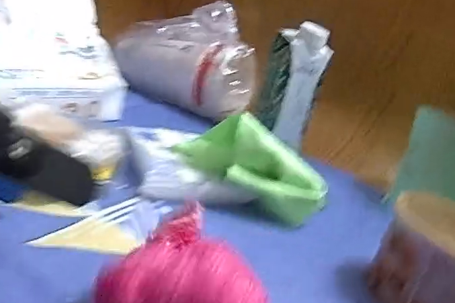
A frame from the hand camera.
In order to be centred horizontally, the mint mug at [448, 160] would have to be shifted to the left.
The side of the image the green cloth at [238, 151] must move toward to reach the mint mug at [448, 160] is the right.
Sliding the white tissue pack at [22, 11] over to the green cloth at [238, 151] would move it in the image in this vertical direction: down.
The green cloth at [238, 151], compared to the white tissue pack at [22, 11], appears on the right side in the image.
